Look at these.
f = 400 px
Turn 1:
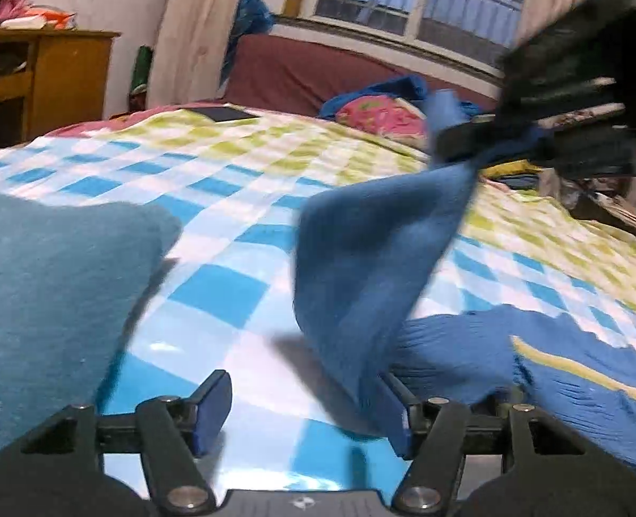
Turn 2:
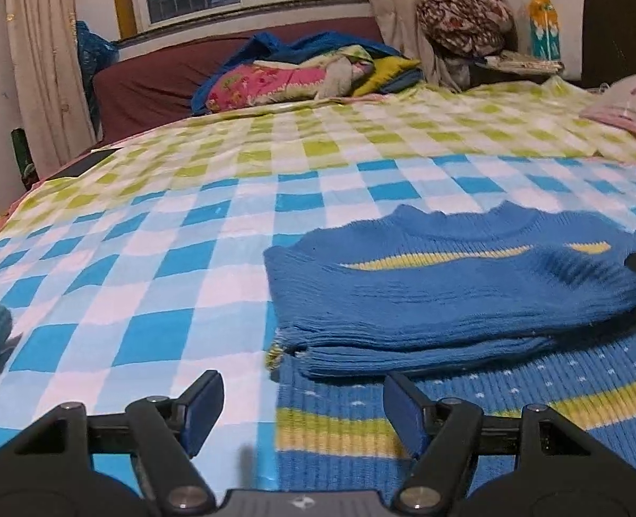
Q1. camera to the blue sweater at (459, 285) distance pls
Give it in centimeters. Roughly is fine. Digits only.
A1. 25

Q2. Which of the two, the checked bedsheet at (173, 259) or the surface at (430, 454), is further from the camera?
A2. checked bedsheet at (173, 259)

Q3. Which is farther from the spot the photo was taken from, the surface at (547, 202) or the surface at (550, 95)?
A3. surface at (550, 95)

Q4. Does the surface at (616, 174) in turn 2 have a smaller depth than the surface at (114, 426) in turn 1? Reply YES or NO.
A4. NO.

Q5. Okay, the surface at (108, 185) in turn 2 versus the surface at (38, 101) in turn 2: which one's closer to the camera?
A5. surface at (108, 185) in turn 2

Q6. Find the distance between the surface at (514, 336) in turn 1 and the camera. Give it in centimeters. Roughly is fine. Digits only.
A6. 30

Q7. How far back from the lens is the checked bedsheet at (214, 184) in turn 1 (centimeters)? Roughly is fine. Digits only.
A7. 48

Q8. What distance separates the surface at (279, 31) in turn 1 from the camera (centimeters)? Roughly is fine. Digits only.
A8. 203

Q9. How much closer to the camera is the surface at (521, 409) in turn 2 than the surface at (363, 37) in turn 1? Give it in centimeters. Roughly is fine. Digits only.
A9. 183

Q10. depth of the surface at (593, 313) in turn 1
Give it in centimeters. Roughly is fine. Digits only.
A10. 44

